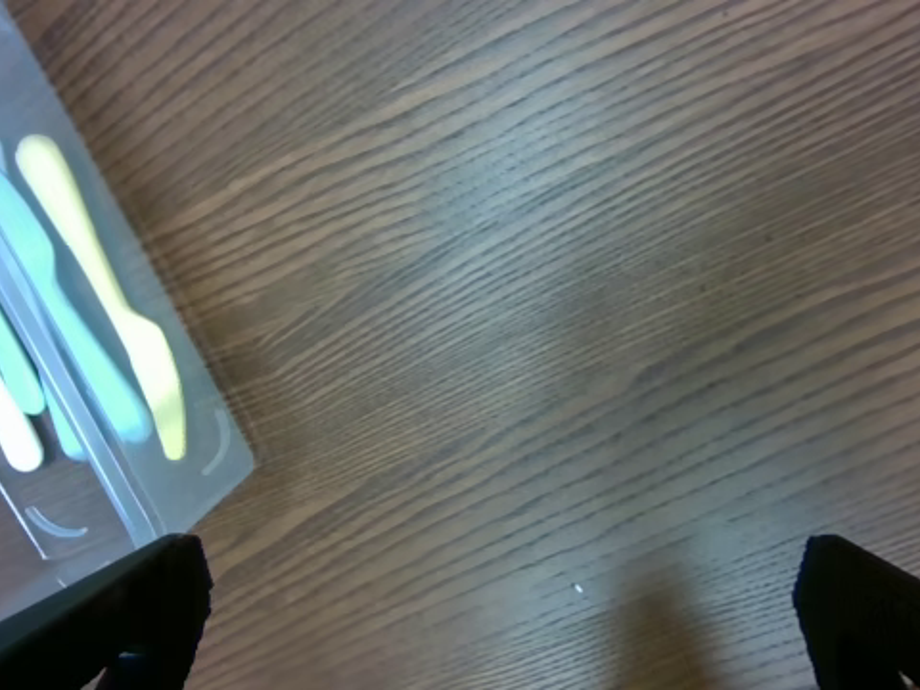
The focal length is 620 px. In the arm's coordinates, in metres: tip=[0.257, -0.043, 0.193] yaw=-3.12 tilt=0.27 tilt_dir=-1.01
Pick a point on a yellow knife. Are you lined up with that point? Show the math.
Yellow knife: pixel (41, 160)
Where the gripper would land: (556, 334)
Gap right in the picture ~ -0.254 m
Gap up in the picture ~ 0.082 m
Picture right, in the arm's axes = (cos(yaw), sin(yaw)) = (cos(-3.12), sin(-3.12)) = (-1.000, -0.022)
Picture up, in the arm's axes = (-sin(yaw), cos(yaw)) = (0.022, -1.000)
Move = gap right * picture right + gap up * picture up = -0.254 * (-1.000, -0.022) + 0.082 * (0.022, -1.000) = (0.256, -0.076) m
Goal = tip + move = (0.257, -0.043) + (0.256, -0.076) = (0.513, -0.119) m
Length of the move = sqrt(0.256**2 + (-0.076)**2) = 0.267 m
Lined up (within 0.02 m)? 0.267 >= 0.02, so no
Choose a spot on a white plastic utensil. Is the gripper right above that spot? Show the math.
White plastic utensil: pixel (14, 432)
Where the gripper would land: (556, 334)
Gap right in the picture ~ -0.298 m
Gap up in the picture ~ -0.064 m
Picture right, in the arm's axes = (cos(yaw), sin(yaw)) = (cos(-3.12), sin(-3.12)) = (-1.000, -0.022)
Picture up, in the arm's axes = (-sin(yaw), cos(yaw)) = (0.022, -1.000)
Move = gap right * picture right + gap up * picture up = -0.298 * (-1.000, -0.022) + (-0.064) * (0.022, -1.000) = (0.297, 0.071) m
Goal = tip + move = (0.257, -0.043) + (0.297, 0.071) = (0.554, 0.028) m
Length of the move = sqrt(0.297**2 + 0.071**2) = 0.305 m
Lined up (within 0.02 m)? 0.305 >= 0.02, so no
